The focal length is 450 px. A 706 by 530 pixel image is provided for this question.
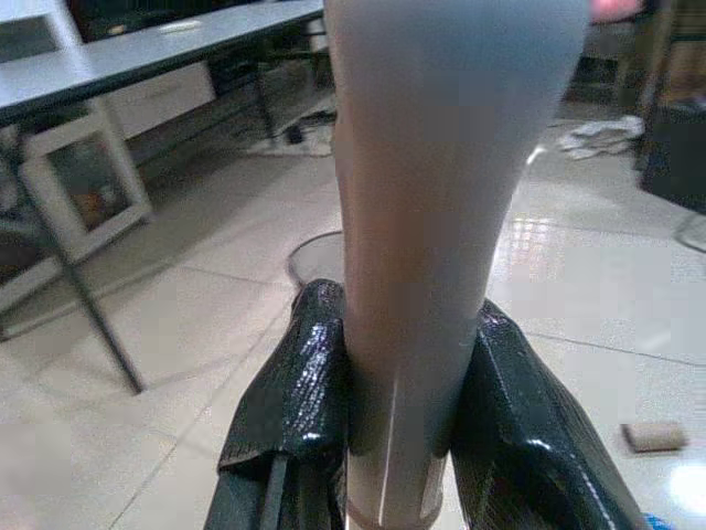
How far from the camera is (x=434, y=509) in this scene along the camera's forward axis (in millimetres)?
97

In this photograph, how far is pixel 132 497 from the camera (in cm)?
85.7

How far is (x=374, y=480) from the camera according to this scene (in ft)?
0.252

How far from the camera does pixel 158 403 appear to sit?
1.016m

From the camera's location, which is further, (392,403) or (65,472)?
(65,472)

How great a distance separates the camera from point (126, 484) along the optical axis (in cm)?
87.7

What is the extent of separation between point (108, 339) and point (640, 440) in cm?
105.5

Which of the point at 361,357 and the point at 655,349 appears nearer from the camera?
the point at 361,357

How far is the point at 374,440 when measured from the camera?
0.234ft

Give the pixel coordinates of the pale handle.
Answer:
(420, 199)

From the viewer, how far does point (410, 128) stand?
67mm

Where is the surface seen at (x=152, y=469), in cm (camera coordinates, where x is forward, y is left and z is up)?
(89.3, 40.4, -40.4)

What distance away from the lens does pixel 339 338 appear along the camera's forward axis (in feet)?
0.228

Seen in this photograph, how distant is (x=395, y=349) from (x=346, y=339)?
0.010m

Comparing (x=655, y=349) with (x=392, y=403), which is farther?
(x=655, y=349)

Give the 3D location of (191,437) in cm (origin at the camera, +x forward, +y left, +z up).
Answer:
(94.0, 34.4, -35.8)

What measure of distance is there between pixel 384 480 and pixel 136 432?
1055 millimetres
